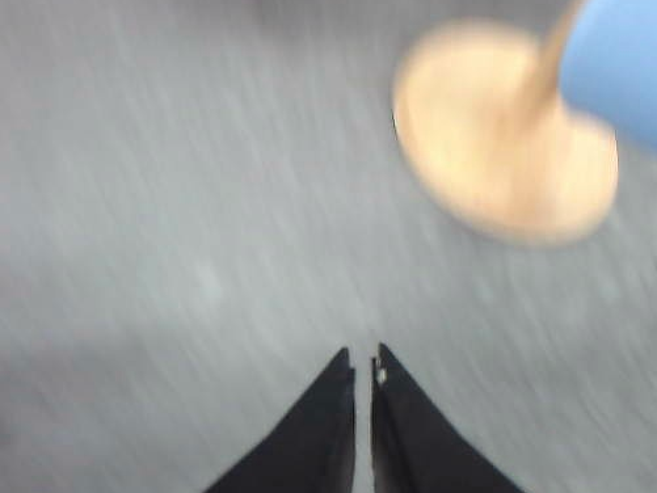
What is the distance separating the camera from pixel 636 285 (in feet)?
1.150

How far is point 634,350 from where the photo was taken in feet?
1.076

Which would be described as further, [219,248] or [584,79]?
[219,248]

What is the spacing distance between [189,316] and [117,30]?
19.1cm

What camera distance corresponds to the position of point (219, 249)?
12.17 inches

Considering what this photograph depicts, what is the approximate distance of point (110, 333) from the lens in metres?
0.279

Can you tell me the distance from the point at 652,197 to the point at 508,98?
4.70 inches

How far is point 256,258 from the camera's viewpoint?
0.311 meters

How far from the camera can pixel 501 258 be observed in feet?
1.121

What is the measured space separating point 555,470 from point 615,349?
0.267ft

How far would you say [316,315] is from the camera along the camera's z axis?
30.2cm

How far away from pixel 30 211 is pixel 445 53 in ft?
0.892

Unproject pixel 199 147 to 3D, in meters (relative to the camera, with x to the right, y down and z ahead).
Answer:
(-0.072, -0.056, 0.337)

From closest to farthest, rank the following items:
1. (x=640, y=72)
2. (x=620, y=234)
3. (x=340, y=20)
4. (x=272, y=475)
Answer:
(x=272, y=475) < (x=640, y=72) < (x=620, y=234) < (x=340, y=20)

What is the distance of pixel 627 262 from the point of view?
357 mm

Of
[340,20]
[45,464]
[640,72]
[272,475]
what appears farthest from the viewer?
[340,20]

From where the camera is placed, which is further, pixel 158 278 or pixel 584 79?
pixel 158 278

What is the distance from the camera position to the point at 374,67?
0.397 metres

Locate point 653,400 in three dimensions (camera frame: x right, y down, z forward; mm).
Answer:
(174, 83, 315)

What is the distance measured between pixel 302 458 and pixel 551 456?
0.244m

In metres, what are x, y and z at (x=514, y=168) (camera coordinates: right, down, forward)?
(0.115, -0.048, 0.360)

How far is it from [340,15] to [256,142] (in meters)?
0.133

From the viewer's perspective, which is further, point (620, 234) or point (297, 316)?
point (620, 234)
